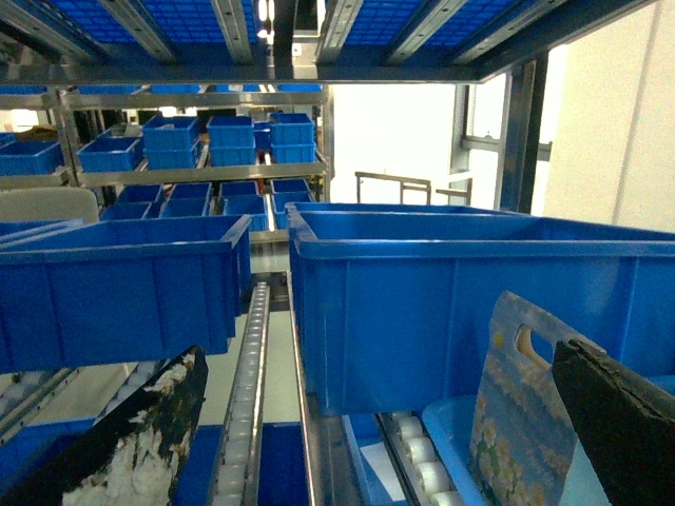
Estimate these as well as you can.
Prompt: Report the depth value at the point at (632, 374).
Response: 8 cm from the camera.

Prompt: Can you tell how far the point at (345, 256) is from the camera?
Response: Depth: 36 cm.

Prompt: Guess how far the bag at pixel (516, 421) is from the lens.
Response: Roughly 28 cm.

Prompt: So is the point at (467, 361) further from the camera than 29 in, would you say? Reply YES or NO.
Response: NO

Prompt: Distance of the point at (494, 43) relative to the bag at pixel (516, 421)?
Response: Best guess: 74 cm.

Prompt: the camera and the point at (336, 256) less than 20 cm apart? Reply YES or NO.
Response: NO

